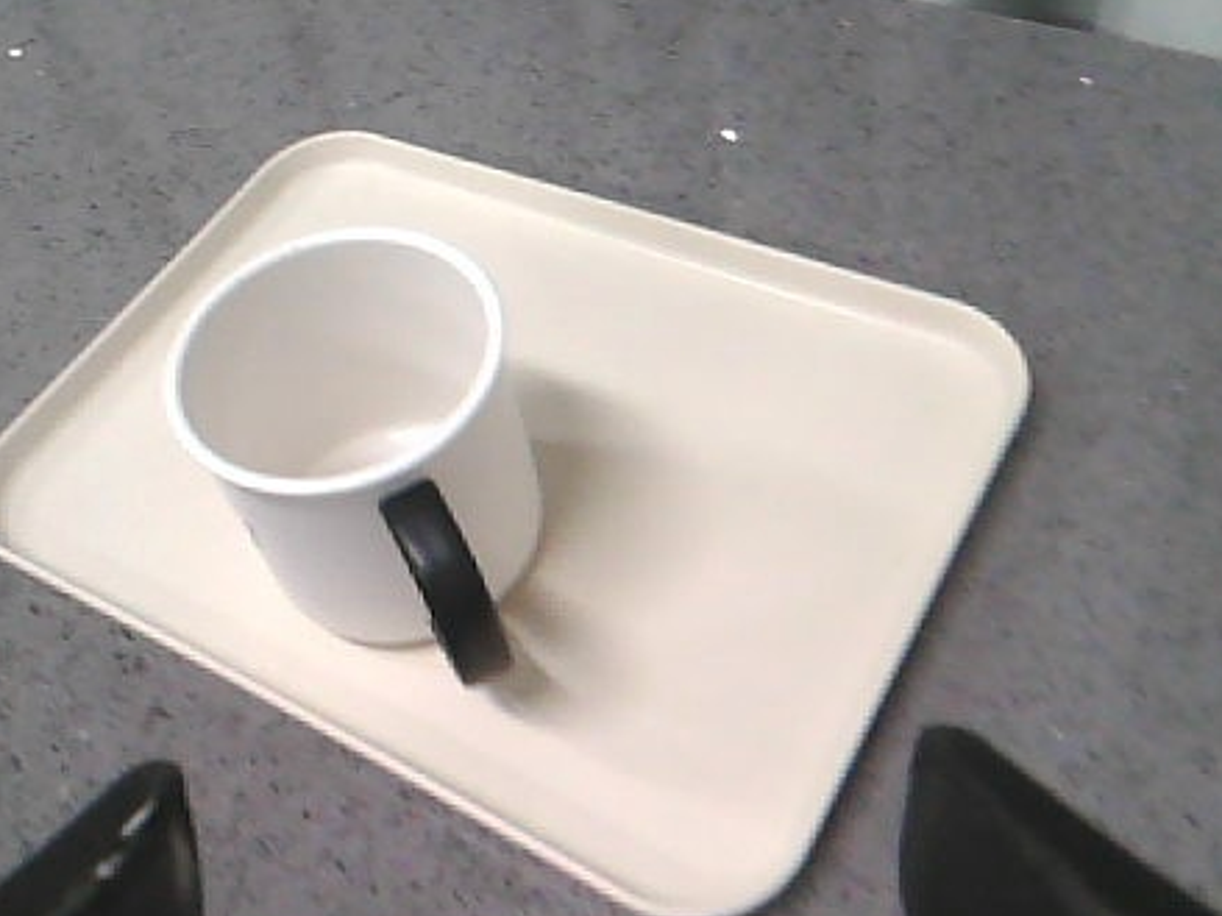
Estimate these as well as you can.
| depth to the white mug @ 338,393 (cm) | 43.3 |
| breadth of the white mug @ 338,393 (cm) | 8.0 |
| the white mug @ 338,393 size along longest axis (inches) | 4.7 |
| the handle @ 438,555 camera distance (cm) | 33.6 |
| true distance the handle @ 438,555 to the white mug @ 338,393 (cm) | 11.4 |
